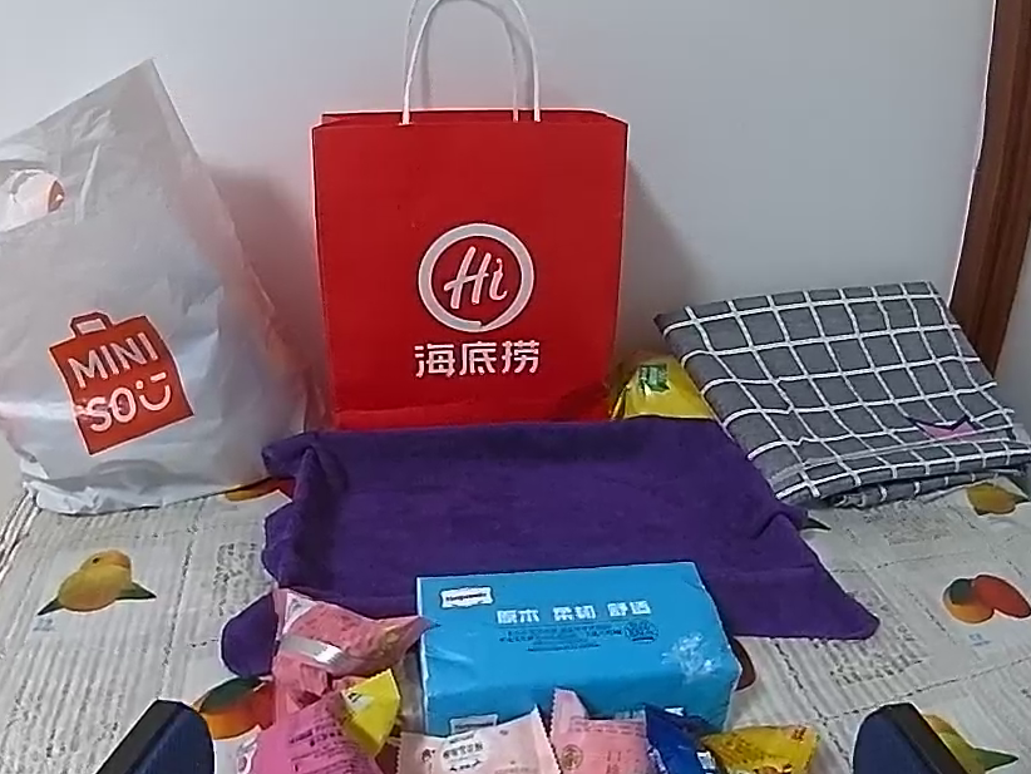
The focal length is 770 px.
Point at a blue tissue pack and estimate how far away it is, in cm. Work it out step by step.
Location: (635, 634)
Endpoints: (420, 661), (728, 643)
Size in pixels = √((728 − 420)² + (661 − 643)²) = 309 px
Real size ≈ 15.2 cm
Distance from the camera = focal length × real size / size in pixels = 770 × 15.2 / 309 = 37.9 cm
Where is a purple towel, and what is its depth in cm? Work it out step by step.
Location: (384, 508)
Endpoints: (286, 504), (799, 531)
Size in pixels = √((799 − 286)² + (531 − 504)²) = 514 px
Real size ≈ 34.8 cm
Distance from the camera = focal length × real size / size in pixels = 770 × 34.8 / 514 = 52.1 cm
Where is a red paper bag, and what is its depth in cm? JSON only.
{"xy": [468, 231], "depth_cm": 53.0}
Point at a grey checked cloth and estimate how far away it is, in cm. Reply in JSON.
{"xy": [858, 395], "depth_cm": 66.9}
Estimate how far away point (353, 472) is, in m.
0.585
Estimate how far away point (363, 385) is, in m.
0.582
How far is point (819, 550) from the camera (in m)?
0.539
